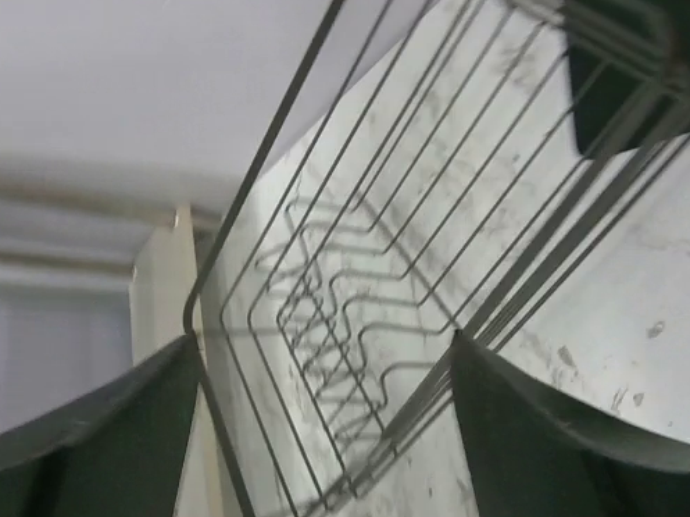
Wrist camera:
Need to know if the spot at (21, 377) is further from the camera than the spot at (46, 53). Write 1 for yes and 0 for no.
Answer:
1
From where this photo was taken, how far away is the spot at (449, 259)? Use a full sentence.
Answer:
From the lens, the spot at (449, 259) is about 43.0 centimetres away.
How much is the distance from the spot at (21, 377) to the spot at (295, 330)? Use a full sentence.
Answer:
The spot at (295, 330) lies at a distance from the spot at (21, 377) of about 51.3 centimetres.
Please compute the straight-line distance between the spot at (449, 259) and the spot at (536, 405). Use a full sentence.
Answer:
Measured in 3D, the distance from the spot at (449, 259) to the spot at (536, 405) is 34.0 centimetres.
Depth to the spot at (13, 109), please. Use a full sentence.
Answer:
The image puts the spot at (13, 109) at a depth of 50.7 centimetres.
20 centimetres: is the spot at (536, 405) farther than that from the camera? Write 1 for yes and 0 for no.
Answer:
0
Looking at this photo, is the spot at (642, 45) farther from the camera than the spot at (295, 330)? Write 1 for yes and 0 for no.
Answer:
0
